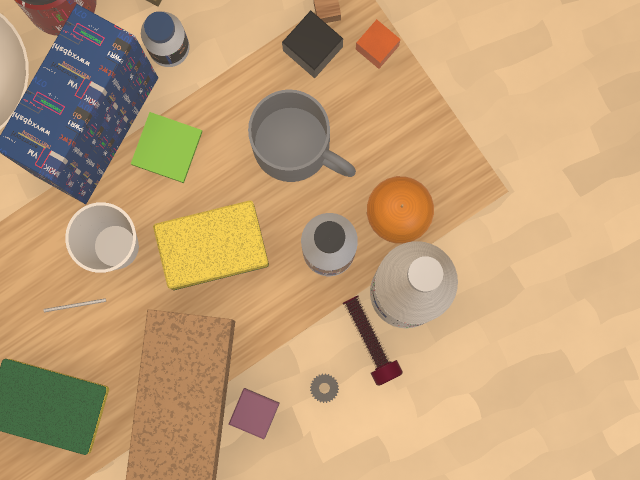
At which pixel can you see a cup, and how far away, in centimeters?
[101, 238], 155.1 centimeters

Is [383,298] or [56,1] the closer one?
[383,298]

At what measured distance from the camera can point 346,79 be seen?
5.151 feet

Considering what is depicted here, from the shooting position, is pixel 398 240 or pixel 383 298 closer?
pixel 383 298

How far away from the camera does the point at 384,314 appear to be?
145.1 centimetres

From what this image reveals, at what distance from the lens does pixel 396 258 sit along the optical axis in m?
1.345

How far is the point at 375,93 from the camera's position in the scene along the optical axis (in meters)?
1.569

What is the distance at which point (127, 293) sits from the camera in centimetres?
155.0

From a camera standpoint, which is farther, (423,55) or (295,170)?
(423,55)

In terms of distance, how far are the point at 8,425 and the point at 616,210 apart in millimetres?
676

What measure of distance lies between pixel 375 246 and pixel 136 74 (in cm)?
31.1

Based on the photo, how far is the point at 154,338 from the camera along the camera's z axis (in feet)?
4.860

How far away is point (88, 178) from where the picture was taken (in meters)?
1.503

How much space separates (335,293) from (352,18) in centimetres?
29.6

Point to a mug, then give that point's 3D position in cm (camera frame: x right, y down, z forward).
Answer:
[293,137], at (-2.8, -10.9, 156.1)

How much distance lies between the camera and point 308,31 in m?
1.528

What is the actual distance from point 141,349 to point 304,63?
346mm

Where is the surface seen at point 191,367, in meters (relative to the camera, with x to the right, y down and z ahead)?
(-0.130, 0.129, 1.479)

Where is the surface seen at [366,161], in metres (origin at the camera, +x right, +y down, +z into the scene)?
(0.050, -0.084, 1.562)
